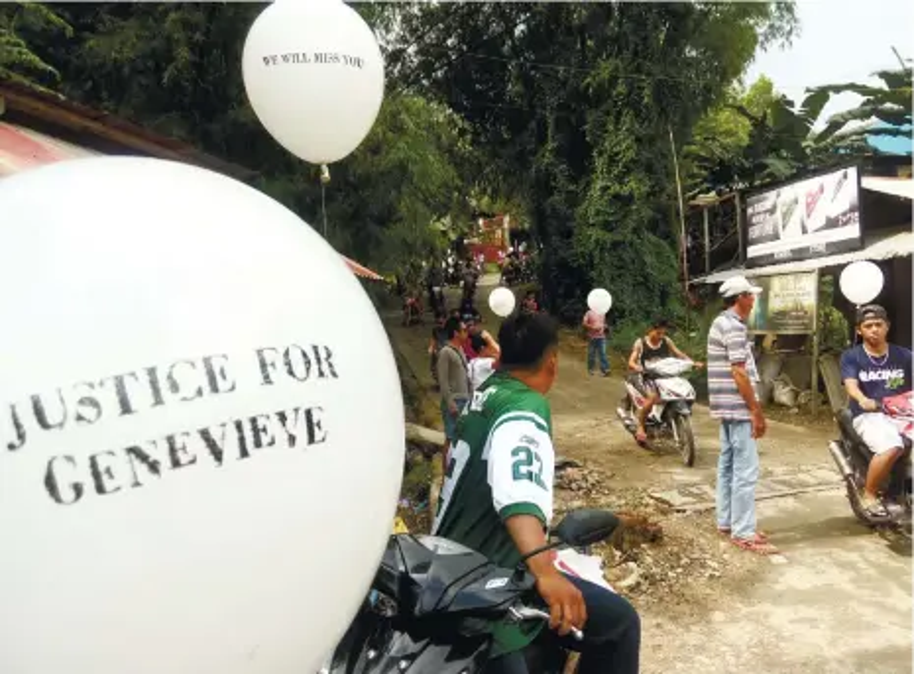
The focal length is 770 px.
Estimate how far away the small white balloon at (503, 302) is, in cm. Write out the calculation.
Opposite edges: (501, 286), (501, 317)
Physical size ≈ 30.4 cm
Size in pixels = 317 − 286 = 31 px
Distance from the camera = focal length × physical size ÷ size in pixels = 770 × 30.4 ÷ 31 = 755.1 cm
